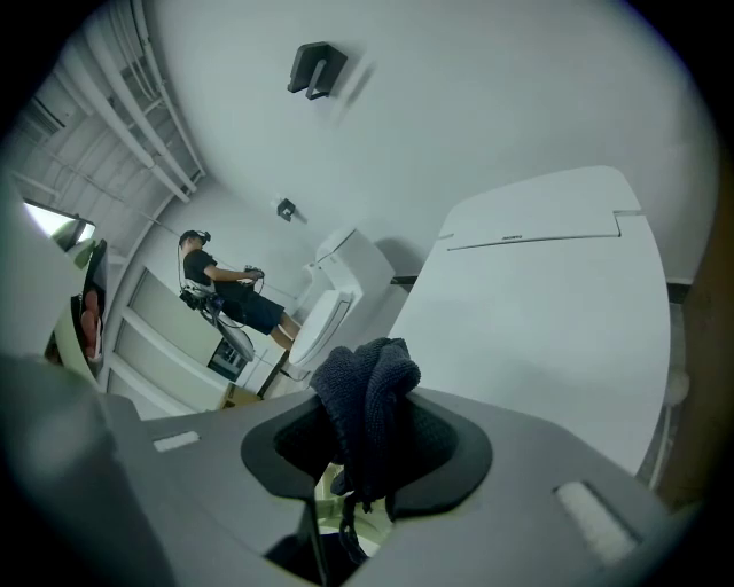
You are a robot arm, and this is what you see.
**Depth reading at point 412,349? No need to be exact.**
277 mm

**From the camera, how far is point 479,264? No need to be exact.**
259 mm

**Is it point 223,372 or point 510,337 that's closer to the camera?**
point 510,337

